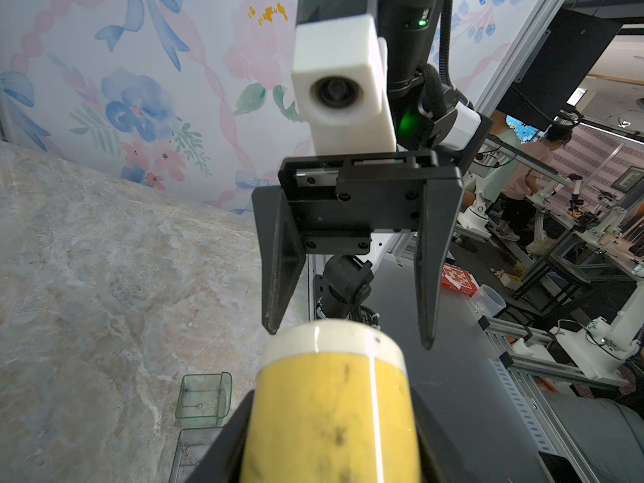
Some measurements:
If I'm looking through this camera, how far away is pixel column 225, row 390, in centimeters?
38.7cm
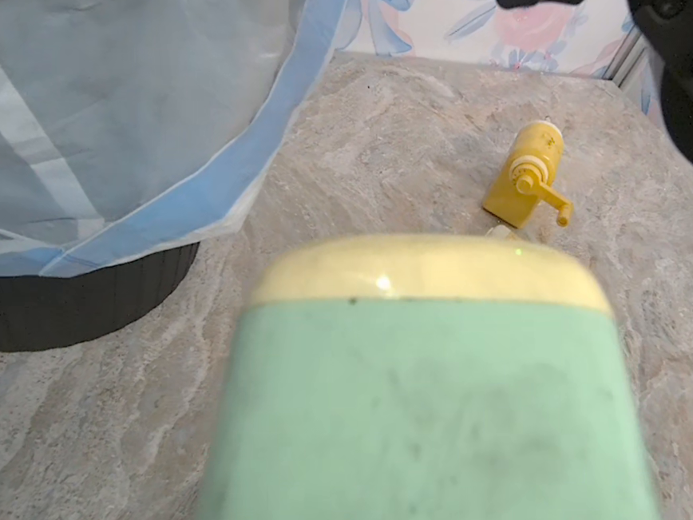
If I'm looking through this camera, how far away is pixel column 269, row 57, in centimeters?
20.6cm
